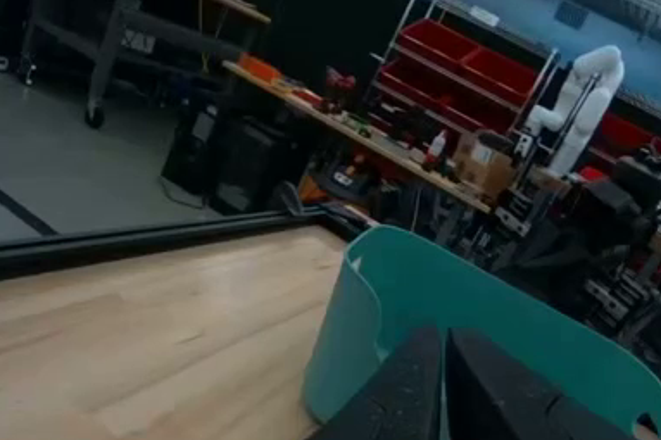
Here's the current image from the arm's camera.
Operator: How far is the basket @ (537, 342) laterally from where the fingertips are?
[A] left by 11.6 centimetres [B] right by 11.6 centimetres
Robot: [B]
Operator: I need the approach-axis distance from the fingertips to the basket @ (537, 342).
[A] 62.2 centimetres [B] 36.4 centimetres [C] 21.3 centimetres [D] 106.3 centimetres
Robot: [B]
